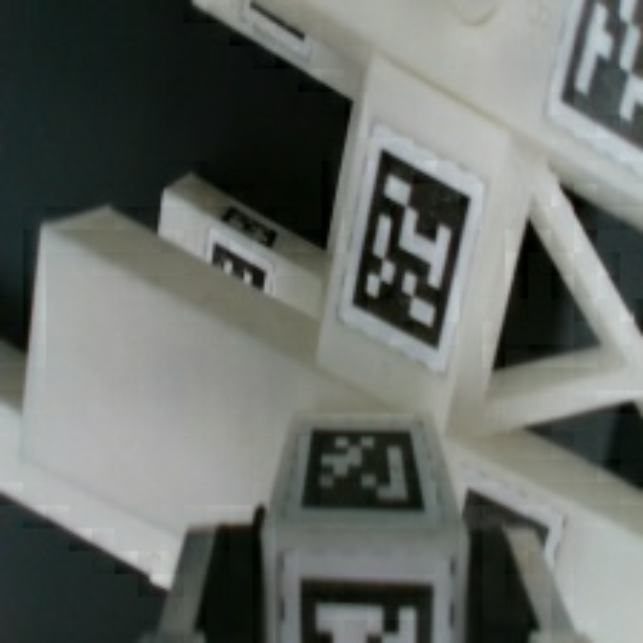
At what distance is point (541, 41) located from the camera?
9.5 cm

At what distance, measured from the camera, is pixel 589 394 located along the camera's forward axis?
11.3 centimetres

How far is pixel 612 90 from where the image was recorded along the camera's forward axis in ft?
0.314

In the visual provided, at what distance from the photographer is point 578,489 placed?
0.112 metres

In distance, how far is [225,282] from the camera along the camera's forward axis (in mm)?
117

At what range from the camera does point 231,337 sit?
10.0 cm

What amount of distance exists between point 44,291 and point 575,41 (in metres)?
0.117

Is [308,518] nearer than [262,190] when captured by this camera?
Yes

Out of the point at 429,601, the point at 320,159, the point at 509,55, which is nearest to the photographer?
the point at 429,601

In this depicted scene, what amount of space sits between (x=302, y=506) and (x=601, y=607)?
85mm

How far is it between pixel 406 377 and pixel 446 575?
0.041 m

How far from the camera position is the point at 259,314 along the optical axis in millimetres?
112

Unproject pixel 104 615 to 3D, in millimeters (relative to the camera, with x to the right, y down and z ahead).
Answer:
(-107, 81, 219)

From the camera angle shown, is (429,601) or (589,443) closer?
(429,601)

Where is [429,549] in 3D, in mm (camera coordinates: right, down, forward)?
(14, 18, 63)

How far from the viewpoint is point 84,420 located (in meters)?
0.102

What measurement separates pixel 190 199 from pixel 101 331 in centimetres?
7.6

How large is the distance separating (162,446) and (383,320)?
2.06 inches

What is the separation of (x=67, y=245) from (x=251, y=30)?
0.088 m

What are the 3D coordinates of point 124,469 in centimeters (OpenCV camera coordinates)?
(-4.6, 1.9, 10.3)

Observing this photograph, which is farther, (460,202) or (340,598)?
(460,202)

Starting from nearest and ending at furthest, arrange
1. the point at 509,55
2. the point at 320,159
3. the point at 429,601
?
the point at 429,601 → the point at 509,55 → the point at 320,159

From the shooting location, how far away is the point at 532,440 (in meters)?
0.121
